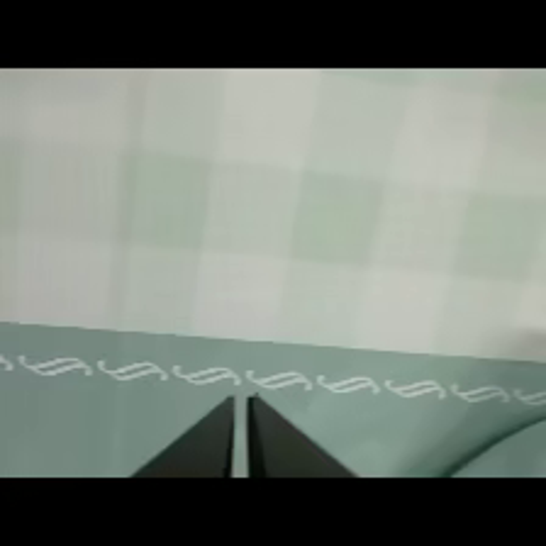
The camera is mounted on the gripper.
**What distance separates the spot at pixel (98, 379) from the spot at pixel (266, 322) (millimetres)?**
88 mm.

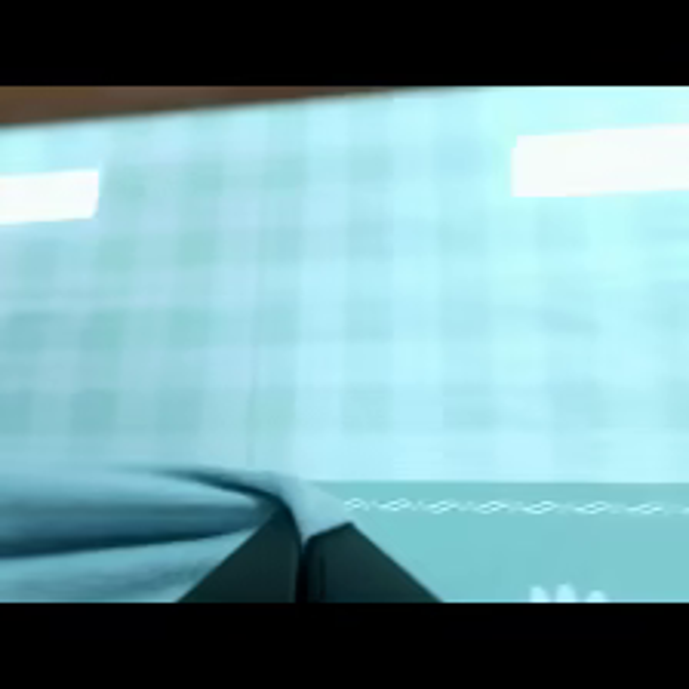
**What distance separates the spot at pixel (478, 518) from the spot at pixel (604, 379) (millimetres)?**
151 mm.

